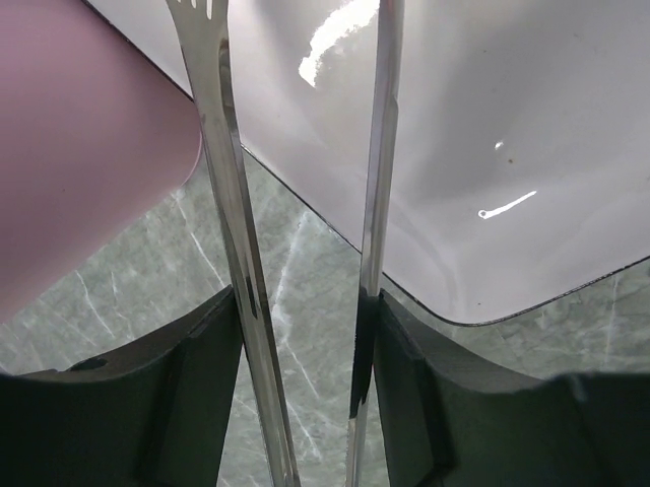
Please tell me whether the point at 351,283 or the point at 476,241 is farther from the camera. -> point at 351,283
please estimate depth for the point at 431,280
In m, please. Number only. -> 0.169
How far away from the viewer does the point at 298,234 sit (m)? Number only. -> 0.214
